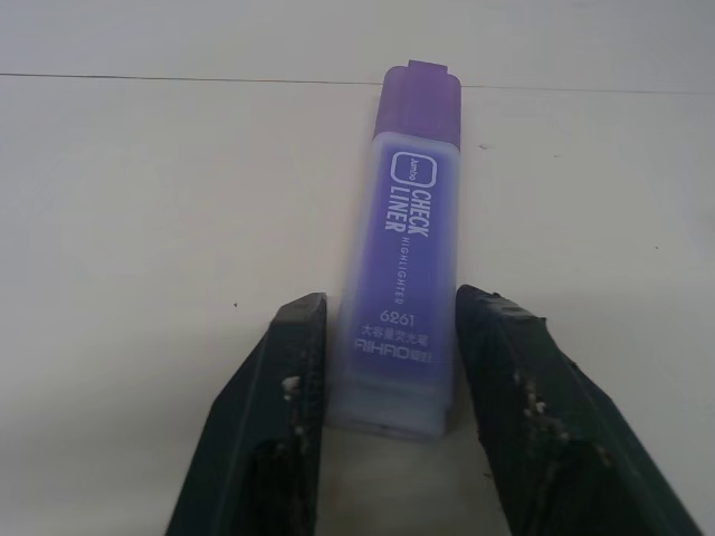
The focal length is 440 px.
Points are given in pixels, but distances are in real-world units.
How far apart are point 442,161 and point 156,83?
0.351ft

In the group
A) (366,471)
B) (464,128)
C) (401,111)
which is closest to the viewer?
(366,471)

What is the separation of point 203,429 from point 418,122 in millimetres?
98

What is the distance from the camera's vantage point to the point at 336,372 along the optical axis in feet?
0.308

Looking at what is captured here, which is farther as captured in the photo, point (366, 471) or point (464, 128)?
point (464, 128)

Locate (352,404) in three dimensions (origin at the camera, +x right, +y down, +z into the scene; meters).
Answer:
(-0.001, 0.027, 0.091)

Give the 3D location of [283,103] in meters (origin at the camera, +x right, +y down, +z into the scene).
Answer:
(-0.026, -0.059, 0.153)

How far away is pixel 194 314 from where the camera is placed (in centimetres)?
10.4

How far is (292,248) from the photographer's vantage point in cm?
11.5

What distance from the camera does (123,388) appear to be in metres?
0.095

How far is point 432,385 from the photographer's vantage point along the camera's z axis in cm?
8.4

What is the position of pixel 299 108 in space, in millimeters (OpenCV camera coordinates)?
(-20, -56, 152)

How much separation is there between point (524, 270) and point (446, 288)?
0.027m

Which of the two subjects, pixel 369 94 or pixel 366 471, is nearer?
pixel 366 471

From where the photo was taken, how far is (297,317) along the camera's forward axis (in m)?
0.090

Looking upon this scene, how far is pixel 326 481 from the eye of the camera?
0.084 m

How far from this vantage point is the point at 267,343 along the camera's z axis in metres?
0.081

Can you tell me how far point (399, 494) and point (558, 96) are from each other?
15.7cm

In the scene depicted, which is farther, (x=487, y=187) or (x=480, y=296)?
(x=487, y=187)

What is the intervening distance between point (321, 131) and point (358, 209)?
0.037 metres

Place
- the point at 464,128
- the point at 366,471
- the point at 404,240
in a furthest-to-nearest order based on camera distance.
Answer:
1. the point at 464,128
2. the point at 404,240
3. the point at 366,471

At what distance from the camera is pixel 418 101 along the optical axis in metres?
0.132

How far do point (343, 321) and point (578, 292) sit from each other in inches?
2.48
